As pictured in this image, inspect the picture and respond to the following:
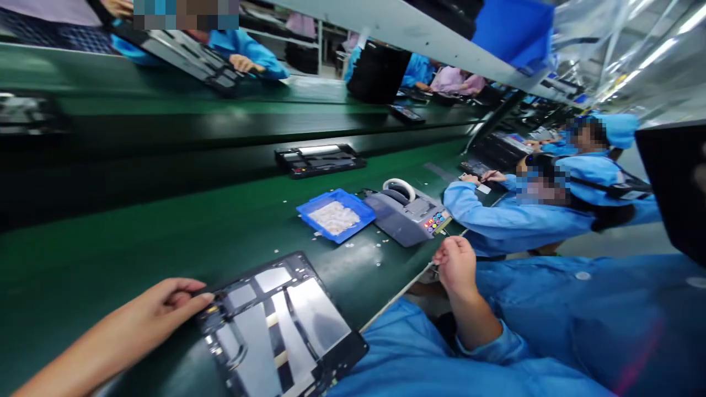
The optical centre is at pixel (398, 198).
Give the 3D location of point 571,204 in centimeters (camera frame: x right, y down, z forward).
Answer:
(53.5, 2.6, 54.2)

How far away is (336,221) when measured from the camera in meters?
0.44

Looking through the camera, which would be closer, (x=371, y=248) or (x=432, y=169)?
(x=371, y=248)

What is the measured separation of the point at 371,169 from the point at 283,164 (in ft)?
0.90

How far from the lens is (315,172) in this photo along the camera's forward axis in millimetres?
518

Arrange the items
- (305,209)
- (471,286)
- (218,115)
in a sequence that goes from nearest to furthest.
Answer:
(471,286) < (305,209) < (218,115)

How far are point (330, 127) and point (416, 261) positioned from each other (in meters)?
1.07

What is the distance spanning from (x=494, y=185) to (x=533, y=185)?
28.0 centimetres

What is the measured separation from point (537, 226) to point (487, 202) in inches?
11.61

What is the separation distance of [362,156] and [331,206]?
300mm

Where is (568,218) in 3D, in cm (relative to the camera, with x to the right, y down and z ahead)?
(51.9, 7.8, 53.5)

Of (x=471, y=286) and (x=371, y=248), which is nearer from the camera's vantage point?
(x=471, y=286)

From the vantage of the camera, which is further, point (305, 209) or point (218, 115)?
point (218, 115)

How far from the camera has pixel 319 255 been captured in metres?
0.38

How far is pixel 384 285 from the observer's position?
386mm

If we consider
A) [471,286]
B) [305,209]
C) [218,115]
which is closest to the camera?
[471,286]

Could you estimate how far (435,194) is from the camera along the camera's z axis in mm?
675

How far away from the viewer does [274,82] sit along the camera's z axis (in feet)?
2.89

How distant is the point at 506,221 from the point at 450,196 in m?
0.20

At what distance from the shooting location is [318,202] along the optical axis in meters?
0.42

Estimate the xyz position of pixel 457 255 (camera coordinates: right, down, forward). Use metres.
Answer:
(0.111, 0.141, 0.329)

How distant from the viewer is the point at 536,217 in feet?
1.70

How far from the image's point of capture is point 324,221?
428 millimetres
